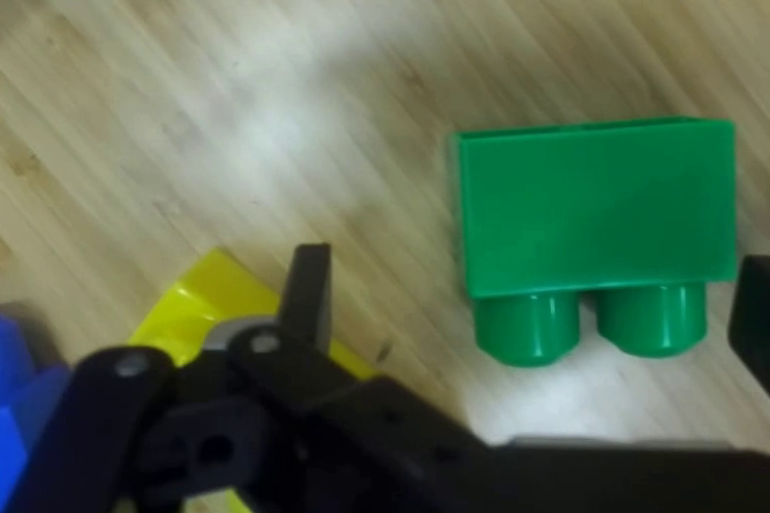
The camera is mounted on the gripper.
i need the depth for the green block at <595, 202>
16.4 centimeters, roughly.
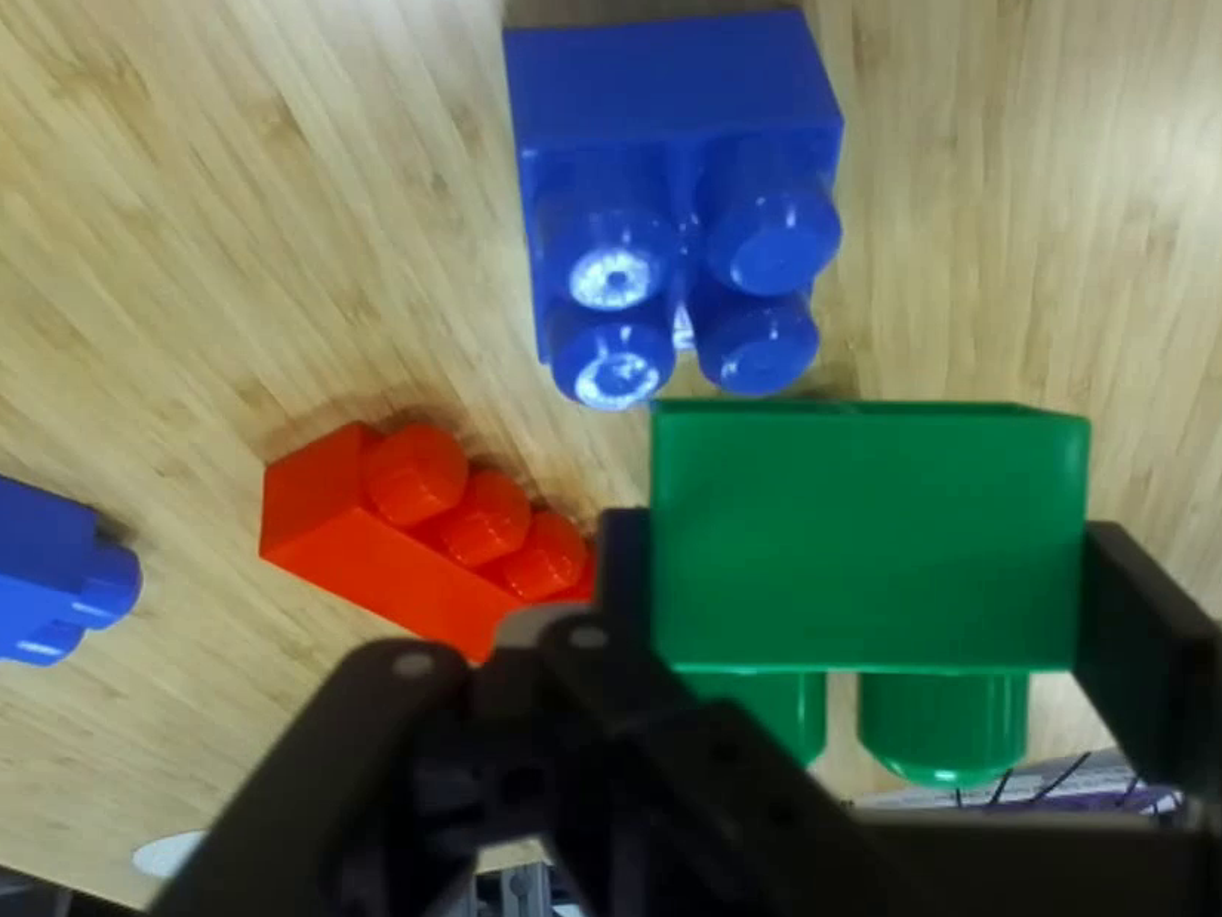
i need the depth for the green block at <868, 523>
14.8 centimeters, roughly.
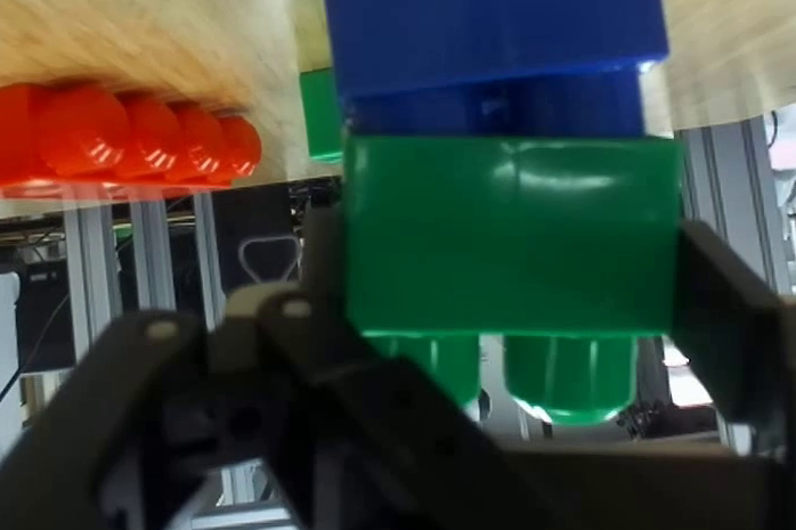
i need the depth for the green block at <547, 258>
14.9 centimeters, roughly.
